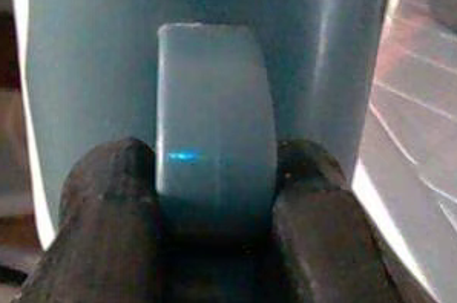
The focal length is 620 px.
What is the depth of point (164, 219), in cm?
7.8
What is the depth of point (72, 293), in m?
0.062
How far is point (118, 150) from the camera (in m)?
0.089
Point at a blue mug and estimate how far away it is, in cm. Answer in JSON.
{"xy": [203, 29], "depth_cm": 9.4}
